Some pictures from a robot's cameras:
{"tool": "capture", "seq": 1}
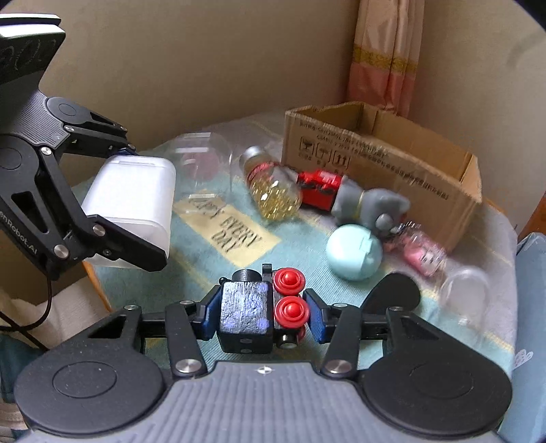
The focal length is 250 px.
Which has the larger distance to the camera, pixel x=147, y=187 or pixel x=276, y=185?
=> Pixel x=276, y=185.
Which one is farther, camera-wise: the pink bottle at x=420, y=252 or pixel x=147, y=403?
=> The pink bottle at x=420, y=252.
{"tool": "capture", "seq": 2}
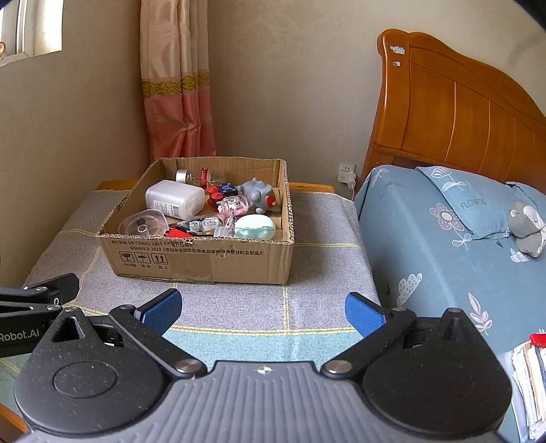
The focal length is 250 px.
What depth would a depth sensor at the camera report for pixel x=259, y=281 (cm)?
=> 32.5 cm.
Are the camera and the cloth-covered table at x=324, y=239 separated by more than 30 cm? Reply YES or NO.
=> YES.
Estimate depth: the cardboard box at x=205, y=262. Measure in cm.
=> 30.3 cm.
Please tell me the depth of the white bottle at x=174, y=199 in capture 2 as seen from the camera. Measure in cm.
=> 37.6 cm.
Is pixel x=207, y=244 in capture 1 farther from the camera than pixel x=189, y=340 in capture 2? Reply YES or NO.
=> NO.
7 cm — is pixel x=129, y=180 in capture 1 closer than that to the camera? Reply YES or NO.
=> NO.
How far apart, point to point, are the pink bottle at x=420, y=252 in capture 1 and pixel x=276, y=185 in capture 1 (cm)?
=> 15.5 cm.
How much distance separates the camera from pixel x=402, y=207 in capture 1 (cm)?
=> 20.4 cm.
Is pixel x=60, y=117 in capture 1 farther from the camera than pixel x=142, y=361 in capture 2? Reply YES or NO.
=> YES.
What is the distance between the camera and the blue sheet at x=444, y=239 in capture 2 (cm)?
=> 60.7 cm.
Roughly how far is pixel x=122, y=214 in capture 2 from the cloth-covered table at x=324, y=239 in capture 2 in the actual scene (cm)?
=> 32.2 cm.
